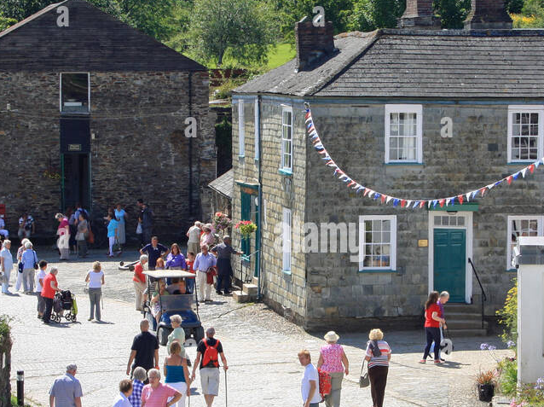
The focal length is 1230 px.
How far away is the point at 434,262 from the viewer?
30.5 meters

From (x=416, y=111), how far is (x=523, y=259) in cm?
879

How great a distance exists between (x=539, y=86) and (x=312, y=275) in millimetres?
7363

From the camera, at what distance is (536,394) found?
20526mm

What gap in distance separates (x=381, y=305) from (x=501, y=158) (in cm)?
475

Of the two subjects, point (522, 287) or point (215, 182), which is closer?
point (522, 287)

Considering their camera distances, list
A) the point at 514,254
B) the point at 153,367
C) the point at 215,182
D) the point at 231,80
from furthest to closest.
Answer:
the point at 231,80 → the point at 215,182 → the point at 514,254 → the point at 153,367

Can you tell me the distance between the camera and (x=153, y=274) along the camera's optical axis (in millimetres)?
30116

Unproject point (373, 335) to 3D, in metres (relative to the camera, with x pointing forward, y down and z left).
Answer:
(21.90, 2.37, -1.83)

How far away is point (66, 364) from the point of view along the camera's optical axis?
2664cm

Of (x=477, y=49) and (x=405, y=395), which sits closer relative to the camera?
(x=405, y=395)

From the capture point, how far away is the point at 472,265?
1196 inches

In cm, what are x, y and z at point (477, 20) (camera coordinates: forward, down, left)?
(3402, -504, -565)

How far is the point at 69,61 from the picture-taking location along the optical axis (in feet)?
149

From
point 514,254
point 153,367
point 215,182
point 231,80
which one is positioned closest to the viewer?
point 153,367

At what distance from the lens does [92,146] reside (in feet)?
150

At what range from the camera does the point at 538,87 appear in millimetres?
30608

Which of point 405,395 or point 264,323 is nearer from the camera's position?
point 405,395

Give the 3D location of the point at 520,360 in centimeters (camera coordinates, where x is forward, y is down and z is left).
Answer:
(2215, 286, -453)

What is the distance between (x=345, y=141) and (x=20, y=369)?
379 inches

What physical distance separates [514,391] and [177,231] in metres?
26.2

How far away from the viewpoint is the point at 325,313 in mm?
30237

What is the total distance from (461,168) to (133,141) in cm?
1849
